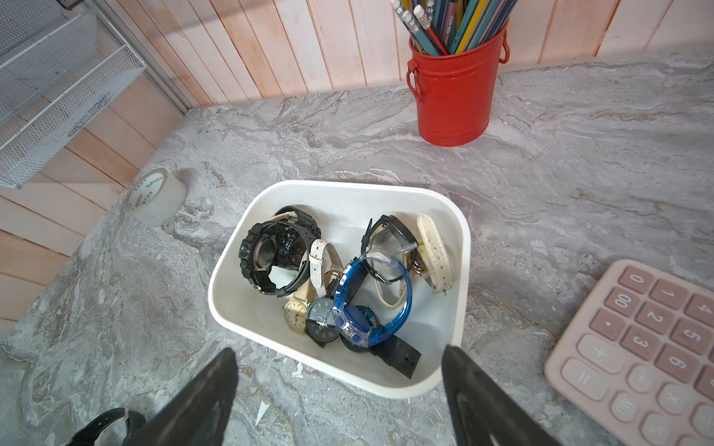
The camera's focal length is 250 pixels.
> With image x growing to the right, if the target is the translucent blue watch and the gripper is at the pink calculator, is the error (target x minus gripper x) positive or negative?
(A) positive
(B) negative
B
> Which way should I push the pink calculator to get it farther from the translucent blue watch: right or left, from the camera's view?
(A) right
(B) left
A
